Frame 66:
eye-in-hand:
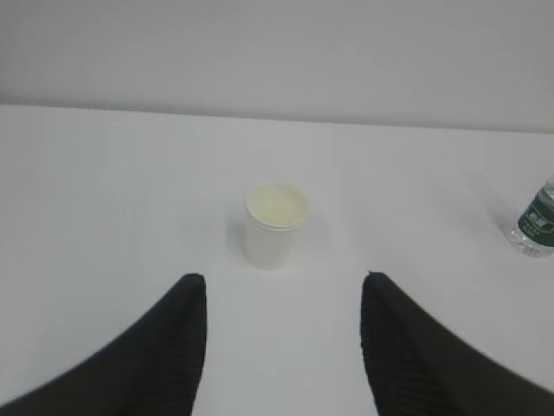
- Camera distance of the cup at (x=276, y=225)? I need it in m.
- 0.483 m
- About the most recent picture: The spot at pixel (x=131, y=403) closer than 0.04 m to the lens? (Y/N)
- N
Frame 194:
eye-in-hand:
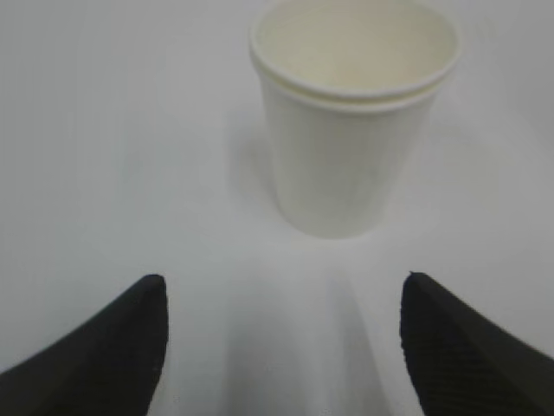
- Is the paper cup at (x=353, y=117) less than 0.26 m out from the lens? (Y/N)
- Y
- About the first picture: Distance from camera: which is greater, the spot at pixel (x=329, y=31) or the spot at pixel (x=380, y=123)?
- The spot at pixel (x=380, y=123)
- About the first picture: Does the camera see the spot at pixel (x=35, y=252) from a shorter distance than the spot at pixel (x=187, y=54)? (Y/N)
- Y
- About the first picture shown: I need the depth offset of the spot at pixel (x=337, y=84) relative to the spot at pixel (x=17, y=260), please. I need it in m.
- 0.270 m
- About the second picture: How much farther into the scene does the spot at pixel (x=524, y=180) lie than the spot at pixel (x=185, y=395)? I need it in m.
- 0.070 m
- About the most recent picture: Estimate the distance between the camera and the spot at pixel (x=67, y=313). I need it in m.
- 0.177 m
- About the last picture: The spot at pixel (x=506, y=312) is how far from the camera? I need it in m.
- 0.174 m
